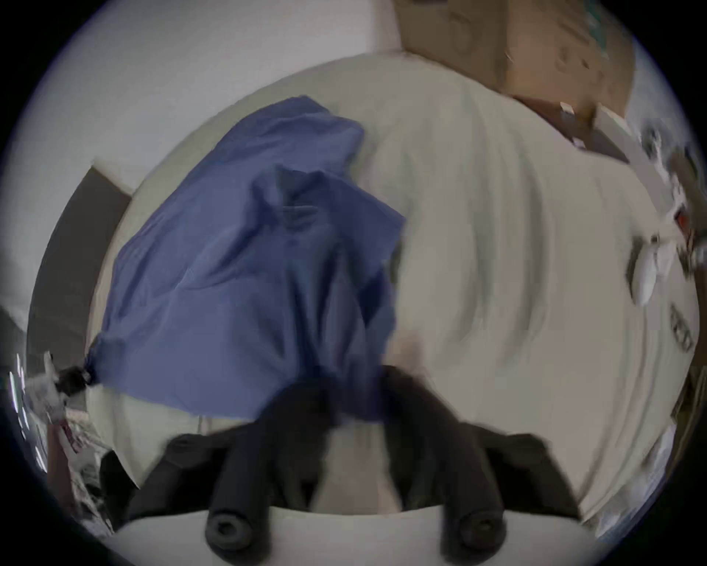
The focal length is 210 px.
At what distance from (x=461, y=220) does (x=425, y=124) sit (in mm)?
143

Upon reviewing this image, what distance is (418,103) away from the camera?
0.207m

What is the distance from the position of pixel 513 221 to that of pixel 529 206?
2.9 centimetres

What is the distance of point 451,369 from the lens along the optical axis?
10.3cm

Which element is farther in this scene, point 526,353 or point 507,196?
point 507,196

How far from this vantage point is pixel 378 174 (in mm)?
164

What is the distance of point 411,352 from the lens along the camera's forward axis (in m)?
0.111

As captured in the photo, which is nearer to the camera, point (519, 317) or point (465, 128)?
point (519, 317)

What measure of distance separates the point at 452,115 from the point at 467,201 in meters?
0.155

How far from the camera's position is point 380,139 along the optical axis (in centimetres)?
18.4

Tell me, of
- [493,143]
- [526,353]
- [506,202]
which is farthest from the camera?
[493,143]

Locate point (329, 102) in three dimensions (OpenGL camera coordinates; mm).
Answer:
(-38, 286, -250)

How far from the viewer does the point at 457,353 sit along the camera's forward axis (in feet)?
0.344

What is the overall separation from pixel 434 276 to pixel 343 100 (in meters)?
0.313

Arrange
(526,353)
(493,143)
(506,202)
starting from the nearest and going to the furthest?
(526,353), (506,202), (493,143)

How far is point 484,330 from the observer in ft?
0.346

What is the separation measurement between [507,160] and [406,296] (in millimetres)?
178

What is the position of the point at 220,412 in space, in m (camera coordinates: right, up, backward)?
(-0.094, -0.092, -0.110)

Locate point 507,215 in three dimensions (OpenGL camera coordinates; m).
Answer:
(0.118, 0.052, -0.127)

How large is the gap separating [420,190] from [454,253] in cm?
6.0

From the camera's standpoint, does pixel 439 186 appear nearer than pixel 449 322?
No

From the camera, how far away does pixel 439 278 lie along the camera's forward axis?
0.402ft

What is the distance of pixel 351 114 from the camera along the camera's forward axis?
0.721 ft
